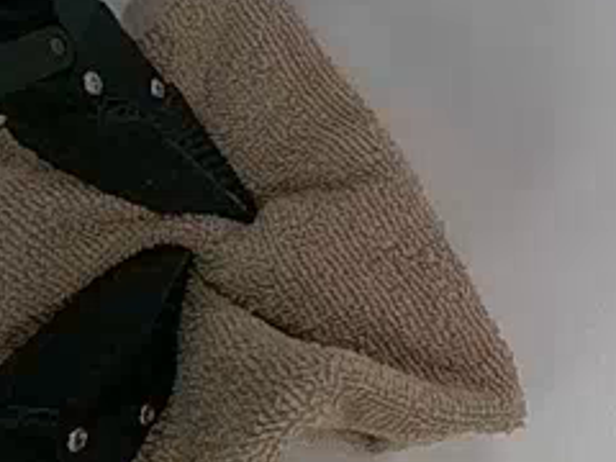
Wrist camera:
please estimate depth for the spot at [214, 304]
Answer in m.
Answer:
0.173 meters
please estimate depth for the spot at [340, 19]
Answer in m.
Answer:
0.177 meters
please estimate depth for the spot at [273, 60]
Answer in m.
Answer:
0.179 meters
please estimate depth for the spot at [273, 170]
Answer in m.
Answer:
0.181 meters
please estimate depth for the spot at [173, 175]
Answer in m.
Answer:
0.171 meters
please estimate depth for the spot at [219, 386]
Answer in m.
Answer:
0.158 meters
